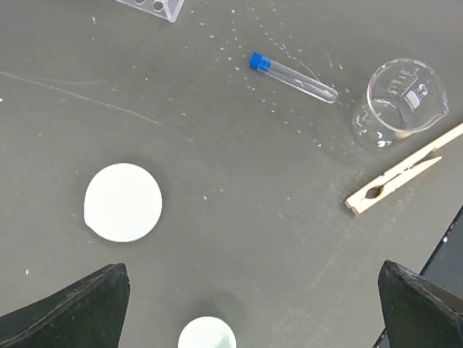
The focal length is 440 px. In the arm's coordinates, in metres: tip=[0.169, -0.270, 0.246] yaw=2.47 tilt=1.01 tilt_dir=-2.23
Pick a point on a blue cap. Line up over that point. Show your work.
Blue cap: pixel (258, 62)
Going straight down, the gripper lands at: (257, 279)
Error right in the image: about 0.002 m
Error up in the image: about 0.192 m
Image right, in the arm's axes = (cos(yaw), sin(yaw)) = (cos(2.47), sin(2.47)) = (-0.783, 0.622)
Image up, in the arm's axes = (-sin(yaw), cos(yaw)) = (-0.622, -0.783)
Move = error right * image right + error up * image up = 0.002 * (-0.783, 0.622) + 0.192 * (-0.622, -0.783) = (-0.121, -0.149) m
Goal = tip + move = (0.169, -0.270) + (-0.121, -0.149) = (0.048, -0.419) m
Distance to move = sqrt((-0.121)^2 + (-0.149)^2) = 0.192 m
Already lined up (within 0.02 m)? 0.192 >= 0.02, so no
